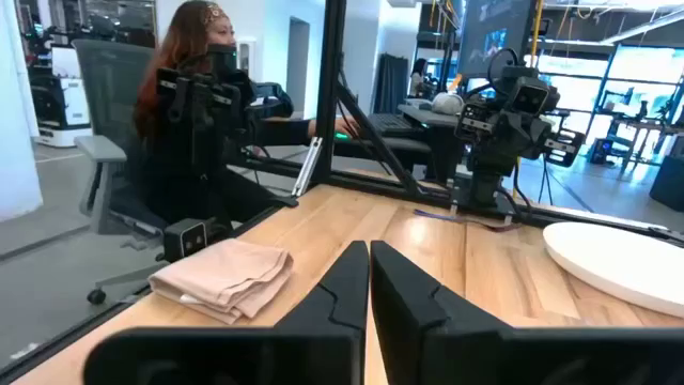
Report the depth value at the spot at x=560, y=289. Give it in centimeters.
roughly 47.1 cm
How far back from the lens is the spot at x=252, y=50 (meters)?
roughly 4.913 m
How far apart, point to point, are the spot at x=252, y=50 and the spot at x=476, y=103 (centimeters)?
roughly 498.8 cm
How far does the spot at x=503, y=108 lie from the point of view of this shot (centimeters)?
roughly 54.5 cm
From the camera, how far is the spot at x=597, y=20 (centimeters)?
roughly 480.5 cm
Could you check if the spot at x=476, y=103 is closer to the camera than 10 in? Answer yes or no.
no
